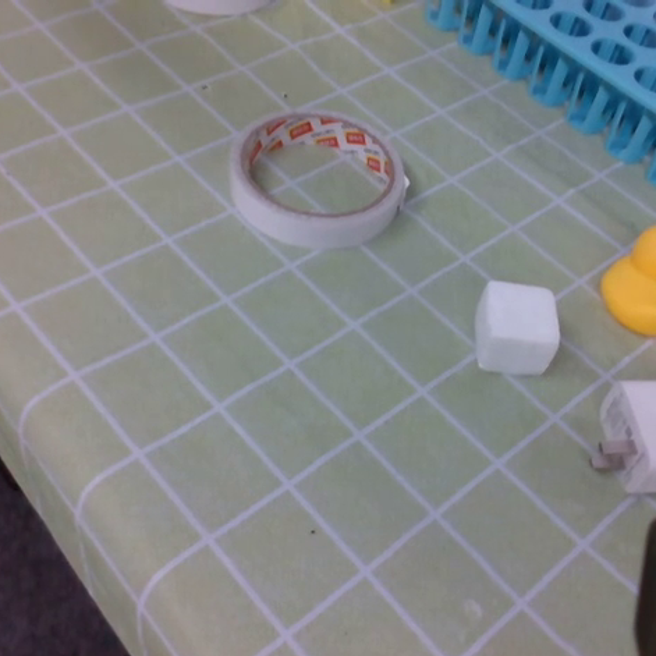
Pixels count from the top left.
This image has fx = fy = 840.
> To grasp the white cube seen at (x=516, y=323), what opening width is needed, in millimetres?
40 mm
